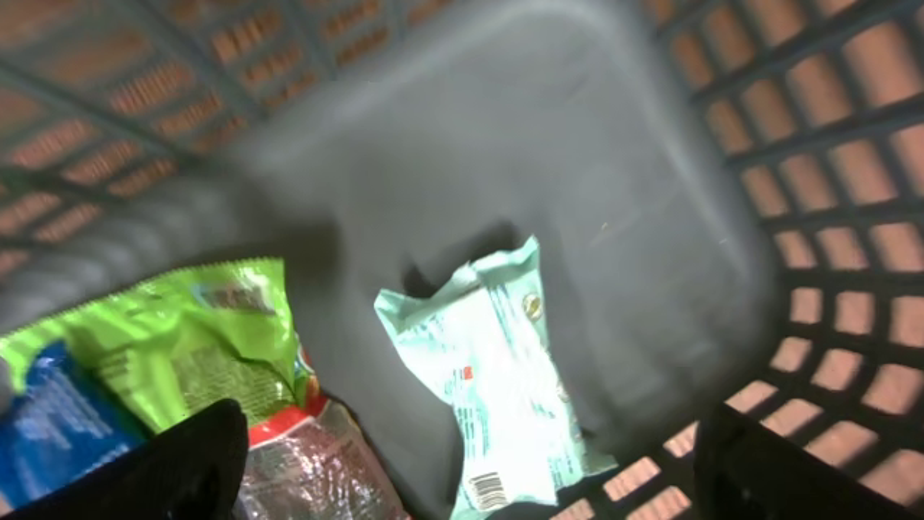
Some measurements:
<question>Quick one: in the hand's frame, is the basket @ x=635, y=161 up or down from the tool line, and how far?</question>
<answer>1.3 cm up</answer>
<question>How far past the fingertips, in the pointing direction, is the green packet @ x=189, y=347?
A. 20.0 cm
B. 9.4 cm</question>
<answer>B</answer>
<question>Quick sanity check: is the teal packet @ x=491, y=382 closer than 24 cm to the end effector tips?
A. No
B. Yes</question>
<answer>B</answer>
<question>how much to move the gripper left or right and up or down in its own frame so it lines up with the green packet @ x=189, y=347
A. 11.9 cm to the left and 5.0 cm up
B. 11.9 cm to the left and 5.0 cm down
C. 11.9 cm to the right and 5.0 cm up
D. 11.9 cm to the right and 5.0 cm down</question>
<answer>B</answer>
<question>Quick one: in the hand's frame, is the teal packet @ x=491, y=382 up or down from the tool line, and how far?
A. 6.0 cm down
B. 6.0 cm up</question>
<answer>A</answer>
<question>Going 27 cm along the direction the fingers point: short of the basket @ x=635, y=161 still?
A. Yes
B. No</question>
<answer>B</answer>
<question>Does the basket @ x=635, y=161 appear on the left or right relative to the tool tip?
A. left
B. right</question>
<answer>B</answer>
